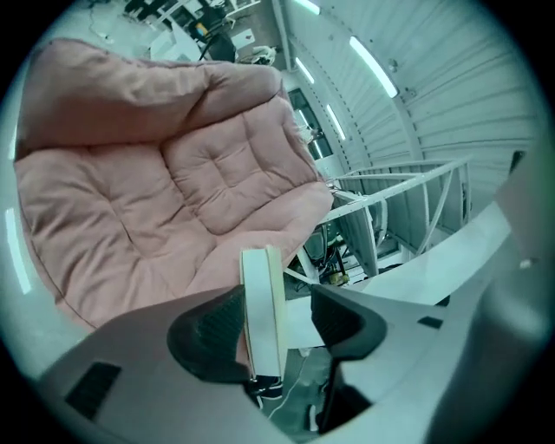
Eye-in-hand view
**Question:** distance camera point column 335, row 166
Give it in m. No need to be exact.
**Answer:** around 4.54 metres

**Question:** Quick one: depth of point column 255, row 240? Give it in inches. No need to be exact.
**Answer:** around 14 inches

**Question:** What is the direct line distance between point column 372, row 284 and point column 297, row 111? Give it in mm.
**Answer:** around 5748 millimetres

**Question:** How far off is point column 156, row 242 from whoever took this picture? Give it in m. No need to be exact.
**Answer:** around 0.25 metres

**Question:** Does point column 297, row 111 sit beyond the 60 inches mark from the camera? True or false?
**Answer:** true

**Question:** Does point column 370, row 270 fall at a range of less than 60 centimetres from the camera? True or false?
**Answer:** false

